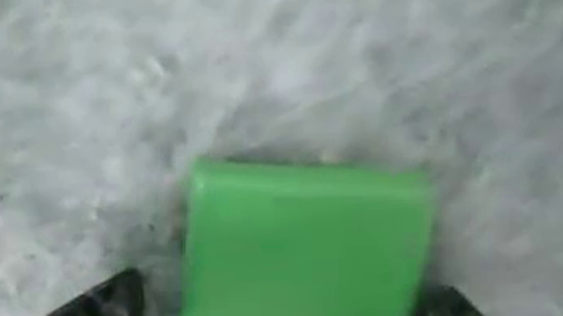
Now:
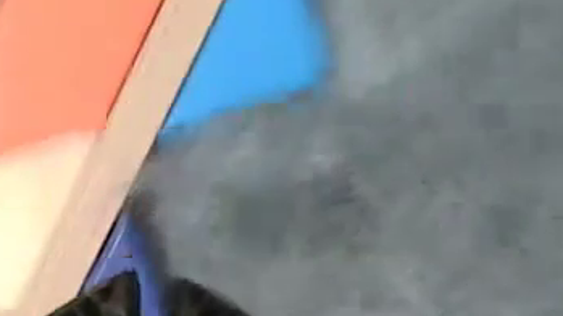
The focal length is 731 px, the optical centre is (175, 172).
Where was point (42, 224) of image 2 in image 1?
out of view
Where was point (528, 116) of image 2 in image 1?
[93, 215]
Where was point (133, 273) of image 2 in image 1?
on the gripper
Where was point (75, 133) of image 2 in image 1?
out of view
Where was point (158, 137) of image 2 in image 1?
out of view
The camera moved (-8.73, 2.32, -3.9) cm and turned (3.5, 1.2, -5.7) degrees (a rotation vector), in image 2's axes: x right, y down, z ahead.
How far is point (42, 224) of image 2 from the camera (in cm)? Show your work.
Match in image 1: out of view, so can't triangulate
Estimated depth: about 14.8 cm
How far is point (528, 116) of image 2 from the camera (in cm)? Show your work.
Match in image 1: (93, 215)
Lens distortion: small
With the camera's turn undone = (93, 215) rotated by (-3.5, -1.2, 5.7) degrees = (71, 251)
Shift in x = 71 - 528 = -457 px
Pixels from centre = 71 - 175 = -104 px
Depth = (focal length * move right - pixels from centre * move ahead) / shift = (731 * (-8.73) - (-104) * (-3.9)) / (-457) = (-6381.63 - 405.6) / (-457) = -6787.23 / (-457) = 14.9 cm
